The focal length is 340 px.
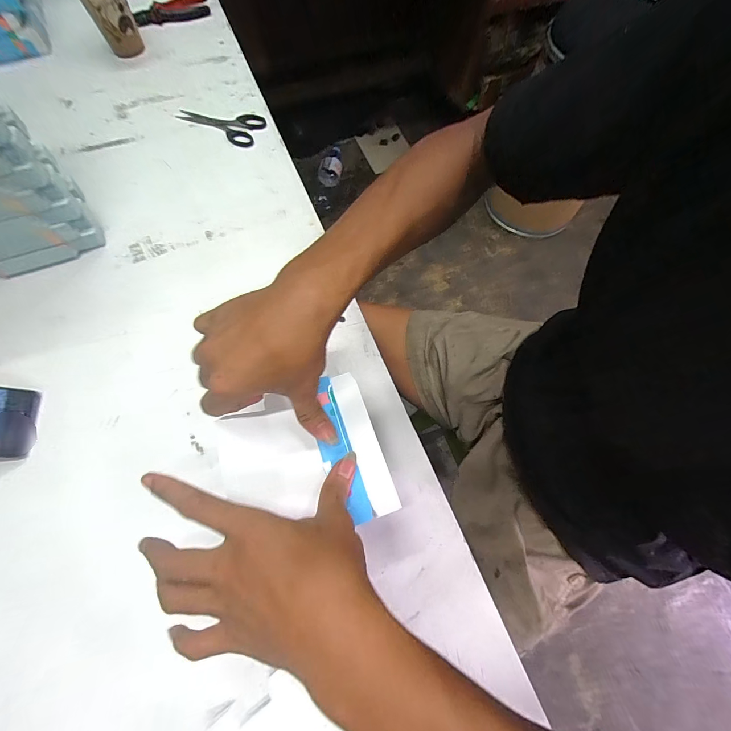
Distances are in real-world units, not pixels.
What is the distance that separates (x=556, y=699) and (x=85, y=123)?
1550 mm

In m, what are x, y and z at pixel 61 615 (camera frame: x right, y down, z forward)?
(-0.285, 0.235, 0.322)

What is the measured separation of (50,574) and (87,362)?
22.4 centimetres

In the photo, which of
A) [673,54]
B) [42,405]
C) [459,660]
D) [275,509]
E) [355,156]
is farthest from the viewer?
[355,156]

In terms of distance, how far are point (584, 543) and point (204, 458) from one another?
45.0 cm

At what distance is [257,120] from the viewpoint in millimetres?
576

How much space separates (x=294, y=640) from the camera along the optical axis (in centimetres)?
18.0

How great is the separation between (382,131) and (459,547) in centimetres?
164.6

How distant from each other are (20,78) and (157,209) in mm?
420

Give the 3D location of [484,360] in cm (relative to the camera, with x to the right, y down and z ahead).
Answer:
(17.3, -0.8, 49.8)

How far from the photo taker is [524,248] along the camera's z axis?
132.0 centimetres

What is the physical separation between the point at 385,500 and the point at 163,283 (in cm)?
40.6

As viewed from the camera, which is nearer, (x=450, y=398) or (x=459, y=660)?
(x=459, y=660)

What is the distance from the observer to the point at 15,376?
398mm

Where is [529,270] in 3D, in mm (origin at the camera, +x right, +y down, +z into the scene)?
(625, -363, 1304)

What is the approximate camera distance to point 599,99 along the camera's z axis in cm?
52.3

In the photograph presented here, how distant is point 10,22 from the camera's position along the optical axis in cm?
62.6

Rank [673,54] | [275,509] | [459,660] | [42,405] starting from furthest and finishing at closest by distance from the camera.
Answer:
[673,54] → [42,405] → [459,660] → [275,509]

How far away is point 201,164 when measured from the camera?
21.21 inches

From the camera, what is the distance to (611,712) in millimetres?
810

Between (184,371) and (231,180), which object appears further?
(231,180)

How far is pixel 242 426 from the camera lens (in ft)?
0.945

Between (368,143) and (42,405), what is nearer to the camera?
(42,405)
